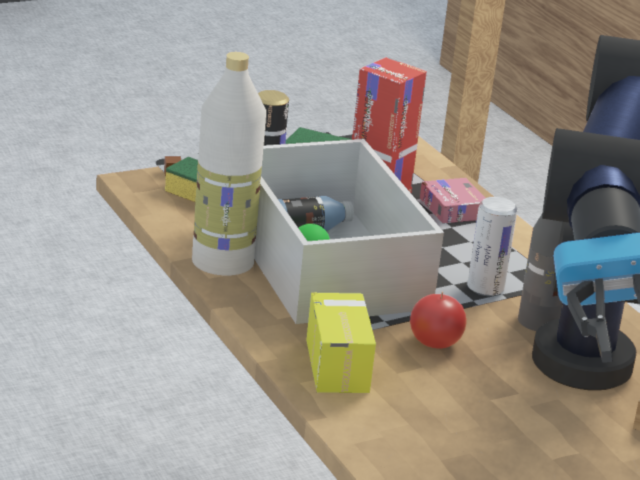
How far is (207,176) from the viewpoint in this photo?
2.279m

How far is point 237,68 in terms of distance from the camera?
2.225 m

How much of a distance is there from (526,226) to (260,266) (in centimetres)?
44.8

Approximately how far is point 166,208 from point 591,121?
832 mm

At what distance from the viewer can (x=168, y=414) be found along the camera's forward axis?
10.421ft

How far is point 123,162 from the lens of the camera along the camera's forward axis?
412.4 centimetres

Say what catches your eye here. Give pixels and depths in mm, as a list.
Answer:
- can [492,246]: 2310 mm

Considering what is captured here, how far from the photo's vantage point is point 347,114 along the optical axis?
4509 millimetres

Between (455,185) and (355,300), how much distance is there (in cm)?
48.6

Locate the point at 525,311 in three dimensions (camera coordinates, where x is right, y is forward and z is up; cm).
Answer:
(27.9, 227.9, -9.7)

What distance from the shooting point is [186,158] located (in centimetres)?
256.8

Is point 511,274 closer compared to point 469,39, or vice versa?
point 511,274

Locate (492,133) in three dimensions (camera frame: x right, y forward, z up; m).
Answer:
(0.462, 4.484, 0.285)

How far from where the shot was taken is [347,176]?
2.506 meters

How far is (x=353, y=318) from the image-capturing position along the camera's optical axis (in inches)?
83.51

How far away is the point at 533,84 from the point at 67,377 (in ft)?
5.747

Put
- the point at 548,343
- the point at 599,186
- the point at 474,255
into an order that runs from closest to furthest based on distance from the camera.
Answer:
1. the point at 599,186
2. the point at 548,343
3. the point at 474,255

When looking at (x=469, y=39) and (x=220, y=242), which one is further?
(x=469, y=39)
